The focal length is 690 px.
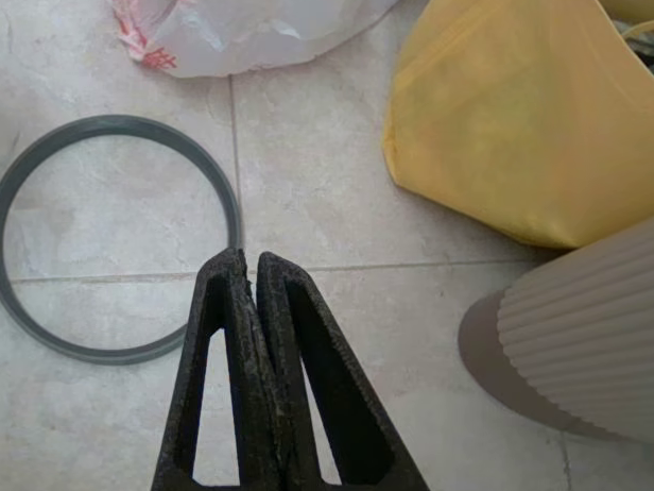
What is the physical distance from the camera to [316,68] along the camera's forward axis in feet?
2.496

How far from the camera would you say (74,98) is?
2.288 ft

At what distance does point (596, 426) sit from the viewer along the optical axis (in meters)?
0.638

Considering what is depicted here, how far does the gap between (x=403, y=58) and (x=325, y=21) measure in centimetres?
8.7

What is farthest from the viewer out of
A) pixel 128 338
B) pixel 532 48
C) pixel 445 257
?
pixel 445 257

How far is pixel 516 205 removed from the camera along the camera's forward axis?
2.074ft

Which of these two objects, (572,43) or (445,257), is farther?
(445,257)

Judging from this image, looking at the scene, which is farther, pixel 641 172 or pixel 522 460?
pixel 522 460

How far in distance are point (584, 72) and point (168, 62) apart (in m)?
0.376

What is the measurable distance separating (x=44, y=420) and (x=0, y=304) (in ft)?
0.403

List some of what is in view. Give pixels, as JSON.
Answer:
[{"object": "ring", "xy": [113, 234]}]

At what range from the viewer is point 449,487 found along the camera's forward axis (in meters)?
0.673

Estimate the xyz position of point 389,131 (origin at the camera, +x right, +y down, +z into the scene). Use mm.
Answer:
(59, -117, 745)

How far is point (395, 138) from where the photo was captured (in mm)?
719

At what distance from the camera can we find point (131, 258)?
66.8cm

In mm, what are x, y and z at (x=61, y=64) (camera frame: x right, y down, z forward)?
(-282, -193, 703)

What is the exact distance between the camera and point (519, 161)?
61.4 cm

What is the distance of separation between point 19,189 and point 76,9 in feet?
0.686
